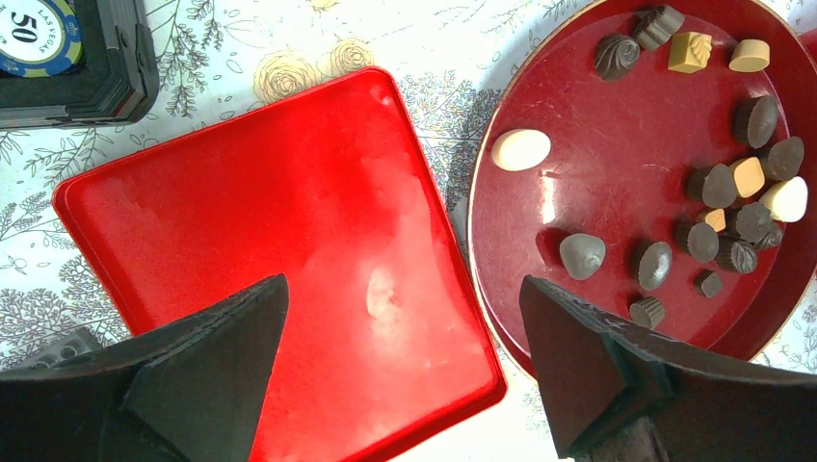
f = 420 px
Query: If I tell a helper to swap the blue-edged poker chip @ (40, 43) with the red lid, in which direction would they carry the blue-edged poker chip @ (40, 43) across the image, right or left?
Result: right
Query: To put the red lid on the opposite side of the blue-edged poker chip @ (40, 43) in the camera's view, should it be moved left or right?
Result: left
Query: If the image is read out row by row starting from the top, is the blue-edged poker chip @ (40, 43) reached before the red lid?
Result: yes
